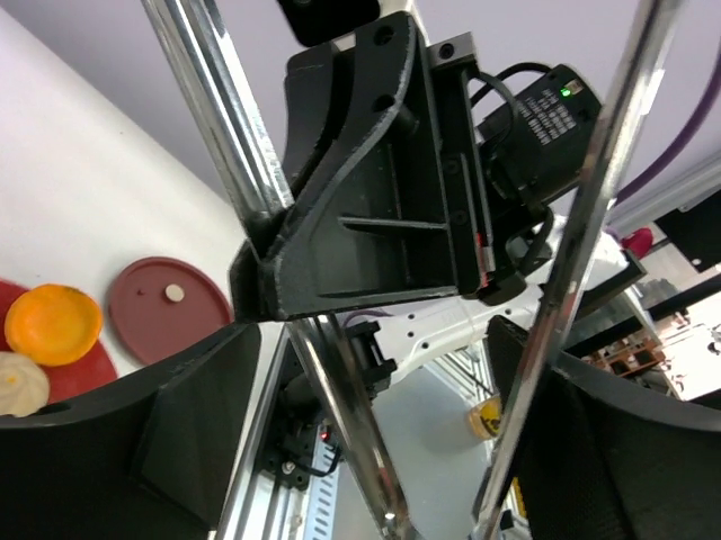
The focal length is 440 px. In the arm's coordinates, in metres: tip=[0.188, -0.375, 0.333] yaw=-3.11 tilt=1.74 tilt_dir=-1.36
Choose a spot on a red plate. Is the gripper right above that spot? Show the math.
Red plate: at (88, 374)
Going straight down, the gripper lands at: (369, 327)
Offset right in the picture: about -0.039 m
Offset up in the picture: about 0.128 m (measured parallel to the ground, though from here the point appears below the landing spot)
Picture right, in the arm's axes = (cos(yaw), sin(yaw)) = (cos(-3.11), sin(-3.11)) = (-1.000, -0.032)
Picture up, in the arm's axes = (-sin(yaw), cos(yaw)) = (0.032, -1.000)
Move = offset right * picture right + offset up * picture up = -0.039 * (-1.000, -0.032) + 0.128 * (0.032, -1.000) = (0.043, -0.127) m
Goal = tip + move = (0.188, -0.375) + (0.043, -0.127) = (0.231, -0.502) m
Length of the move = sqrt(0.043^2 + (-0.127)^2) = 0.134 m
Lined up (within 0.02 m)? 0.134 >= 0.02, so no
